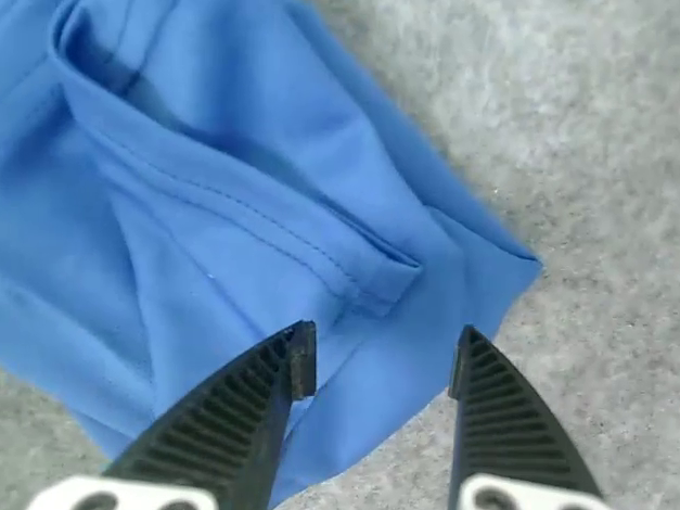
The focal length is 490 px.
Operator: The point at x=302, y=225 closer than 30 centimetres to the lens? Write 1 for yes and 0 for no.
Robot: 1
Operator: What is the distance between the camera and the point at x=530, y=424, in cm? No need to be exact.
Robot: 9
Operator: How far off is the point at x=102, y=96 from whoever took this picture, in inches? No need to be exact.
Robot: 5
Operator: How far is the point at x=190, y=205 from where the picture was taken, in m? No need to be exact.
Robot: 0.15
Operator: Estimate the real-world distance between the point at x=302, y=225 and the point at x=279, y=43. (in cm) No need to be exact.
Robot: 5
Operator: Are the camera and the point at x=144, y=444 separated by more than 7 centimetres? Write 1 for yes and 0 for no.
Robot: 1
